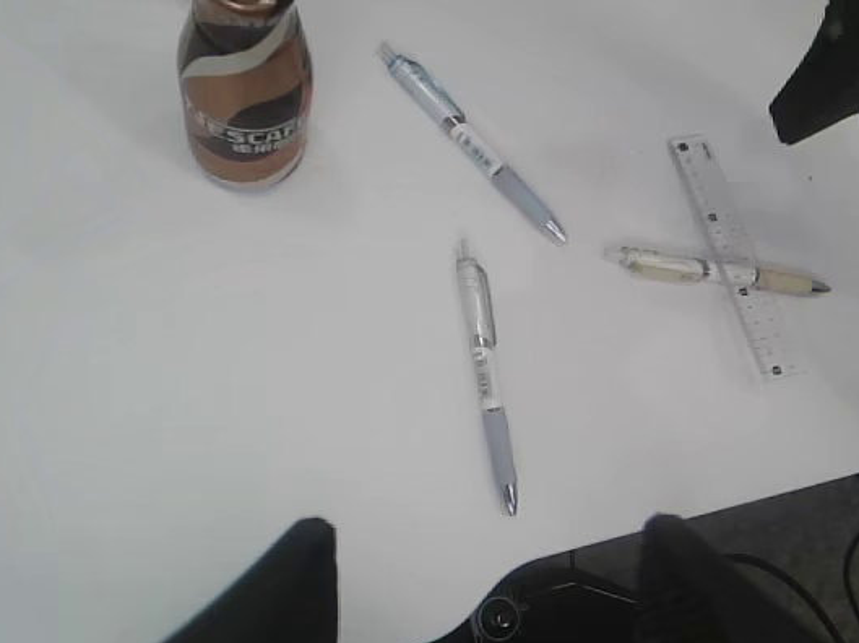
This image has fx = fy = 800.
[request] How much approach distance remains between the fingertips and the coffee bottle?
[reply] 23.2 cm
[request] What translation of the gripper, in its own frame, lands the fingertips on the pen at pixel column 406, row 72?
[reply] 4.3 cm left, 6.4 cm up, 37.2 cm forward
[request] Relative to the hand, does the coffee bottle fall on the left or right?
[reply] Left
